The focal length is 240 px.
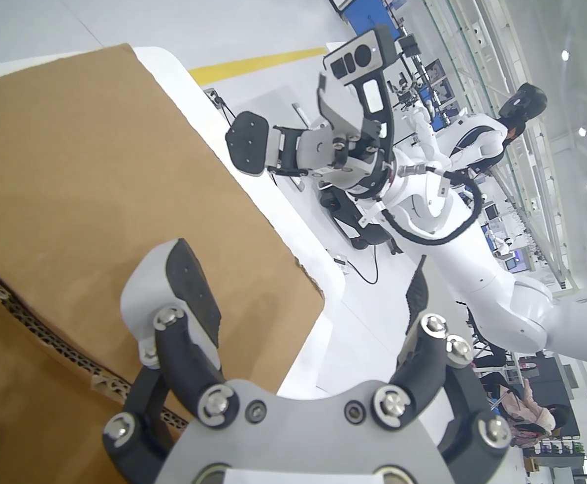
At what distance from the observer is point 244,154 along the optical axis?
232 millimetres

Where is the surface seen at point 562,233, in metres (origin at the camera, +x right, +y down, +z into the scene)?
(5.690, -0.187, 4.316)

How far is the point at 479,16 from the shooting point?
4175mm

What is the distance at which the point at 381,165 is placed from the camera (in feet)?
0.798

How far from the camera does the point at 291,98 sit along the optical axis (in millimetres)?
2104

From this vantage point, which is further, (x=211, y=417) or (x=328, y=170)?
(x=328, y=170)

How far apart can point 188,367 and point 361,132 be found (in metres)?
0.180

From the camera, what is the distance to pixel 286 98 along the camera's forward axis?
6.698 feet

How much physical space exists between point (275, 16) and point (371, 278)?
2.997 m

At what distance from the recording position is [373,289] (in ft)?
6.665

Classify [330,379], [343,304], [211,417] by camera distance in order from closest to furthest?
[211,417], [330,379], [343,304]

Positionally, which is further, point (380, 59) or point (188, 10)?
point (188, 10)

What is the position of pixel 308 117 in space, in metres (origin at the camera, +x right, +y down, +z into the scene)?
(0.141, -1.174, 2.209)

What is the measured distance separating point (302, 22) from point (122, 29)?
287.2 centimetres

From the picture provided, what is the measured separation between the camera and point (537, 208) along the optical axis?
4658 mm

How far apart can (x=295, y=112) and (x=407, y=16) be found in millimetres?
5118

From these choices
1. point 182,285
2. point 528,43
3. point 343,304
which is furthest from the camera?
point 528,43

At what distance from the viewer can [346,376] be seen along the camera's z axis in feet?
4.884

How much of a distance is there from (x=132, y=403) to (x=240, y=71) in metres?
2.109

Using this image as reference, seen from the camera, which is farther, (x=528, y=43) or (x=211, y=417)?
(x=528, y=43)

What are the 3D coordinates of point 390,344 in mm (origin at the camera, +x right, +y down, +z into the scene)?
(832, 880, 1943)

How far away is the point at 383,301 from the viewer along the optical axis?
2072 millimetres

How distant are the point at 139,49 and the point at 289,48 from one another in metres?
2.756
